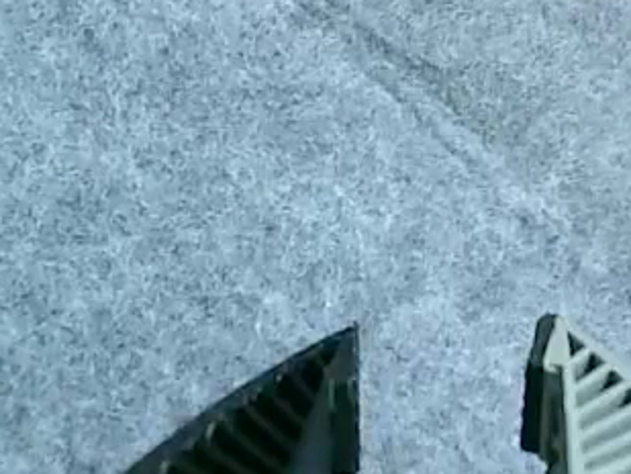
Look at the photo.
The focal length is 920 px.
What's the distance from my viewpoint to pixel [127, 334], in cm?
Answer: 15.9 centimeters or so.
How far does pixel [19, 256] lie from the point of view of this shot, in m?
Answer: The depth is 0.161 meters.
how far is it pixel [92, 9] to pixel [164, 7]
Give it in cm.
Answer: Just about 1.3 centimeters.
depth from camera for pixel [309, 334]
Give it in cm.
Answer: 16.0 centimeters.
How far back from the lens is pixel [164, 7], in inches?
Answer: About 6.8 inches.
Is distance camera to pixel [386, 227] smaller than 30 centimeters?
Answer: yes
